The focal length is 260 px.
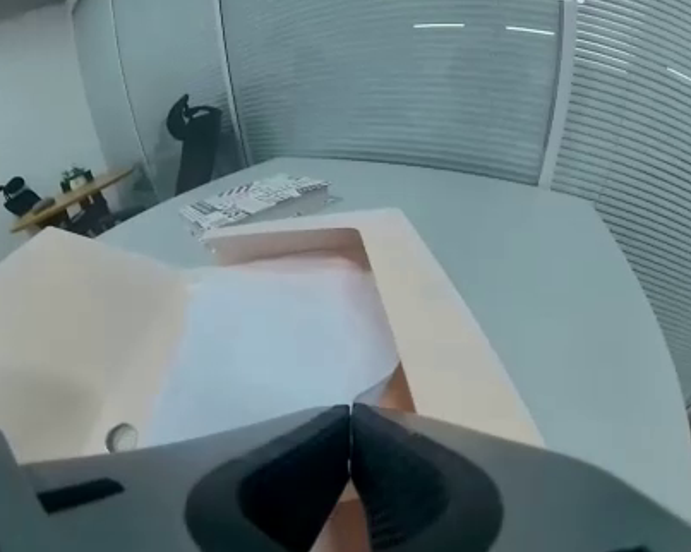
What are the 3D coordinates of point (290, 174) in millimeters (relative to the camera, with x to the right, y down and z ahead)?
(-156, -290, 703)

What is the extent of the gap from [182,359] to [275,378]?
3.72 inches

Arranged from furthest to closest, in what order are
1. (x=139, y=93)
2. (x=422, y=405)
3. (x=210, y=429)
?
(x=139, y=93)
(x=210, y=429)
(x=422, y=405)

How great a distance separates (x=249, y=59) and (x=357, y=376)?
1.086 metres

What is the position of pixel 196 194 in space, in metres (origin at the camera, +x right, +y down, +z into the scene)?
(-0.399, -0.219, 0.625)

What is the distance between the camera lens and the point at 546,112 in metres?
0.458

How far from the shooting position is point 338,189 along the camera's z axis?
0.556 metres

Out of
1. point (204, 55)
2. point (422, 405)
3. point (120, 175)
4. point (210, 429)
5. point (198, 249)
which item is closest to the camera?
point (422, 405)

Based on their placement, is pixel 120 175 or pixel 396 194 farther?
pixel 120 175

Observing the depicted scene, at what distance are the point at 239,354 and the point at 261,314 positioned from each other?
0.160ft

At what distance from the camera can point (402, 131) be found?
0.671 meters

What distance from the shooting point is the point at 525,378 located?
0.176 meters

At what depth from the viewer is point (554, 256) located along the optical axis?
0.304m

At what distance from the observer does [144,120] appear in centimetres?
123.9

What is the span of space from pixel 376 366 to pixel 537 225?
15.37 inches

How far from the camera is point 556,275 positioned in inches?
10.70

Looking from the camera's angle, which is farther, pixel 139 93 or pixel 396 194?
pixel 139 93

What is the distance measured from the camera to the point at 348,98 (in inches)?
27.08

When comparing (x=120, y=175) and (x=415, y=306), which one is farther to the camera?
(x=120, y=175)

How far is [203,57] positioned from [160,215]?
0.831 metres

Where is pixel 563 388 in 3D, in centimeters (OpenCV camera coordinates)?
(17.5, 9.0, 16.0)

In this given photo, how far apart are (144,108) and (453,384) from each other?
196.7 cm

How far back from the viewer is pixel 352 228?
0.884 feet
